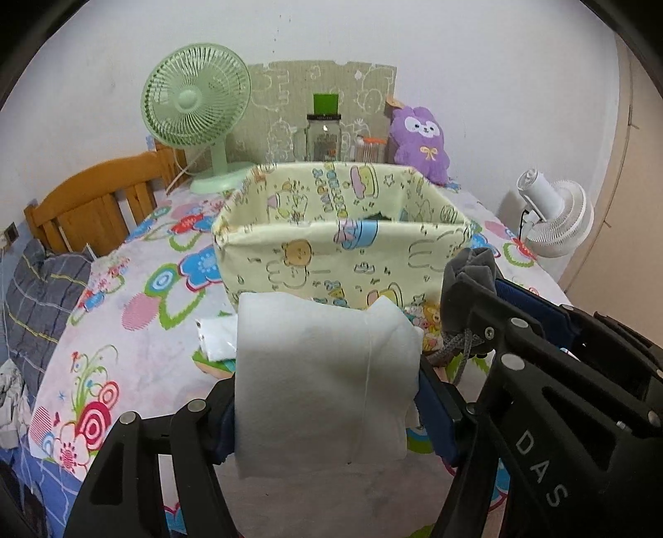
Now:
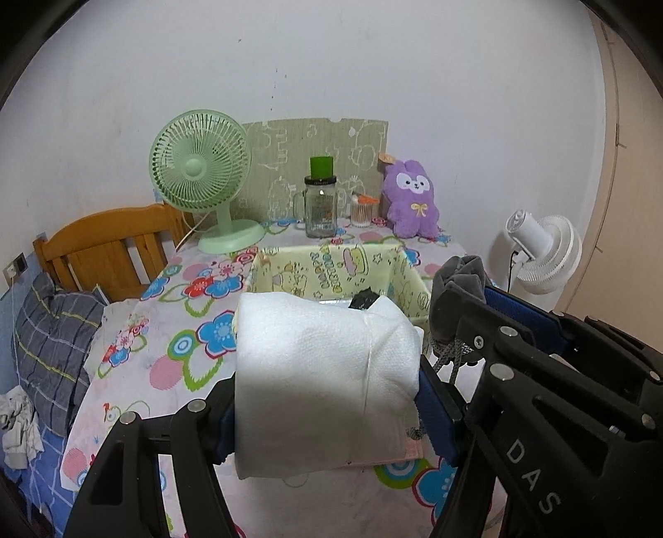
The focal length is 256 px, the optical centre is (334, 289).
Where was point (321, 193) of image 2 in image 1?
[325, 129]
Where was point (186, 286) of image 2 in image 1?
[173, 224]
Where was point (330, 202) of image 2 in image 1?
[334, 141]
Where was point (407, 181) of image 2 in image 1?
[416, 125]
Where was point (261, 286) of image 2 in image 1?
[255, 207]
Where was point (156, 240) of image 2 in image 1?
[147, 189]
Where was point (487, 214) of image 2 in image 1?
[496, 171]
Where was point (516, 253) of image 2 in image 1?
[527, 212]
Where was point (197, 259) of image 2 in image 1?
[188, 200]
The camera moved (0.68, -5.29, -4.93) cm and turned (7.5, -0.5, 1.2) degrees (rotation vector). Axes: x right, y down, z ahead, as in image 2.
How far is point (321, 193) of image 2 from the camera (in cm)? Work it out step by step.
Same point in image 1: (325, 129)
Lens distortion: too large to triangulate
Estimated depth ≈ 53.6 cm
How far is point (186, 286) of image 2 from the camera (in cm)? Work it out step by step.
Same point in image 1: (173, 224)
Lens distortion: too large to triangulate
Estimated depth ≈ 43.9 cm
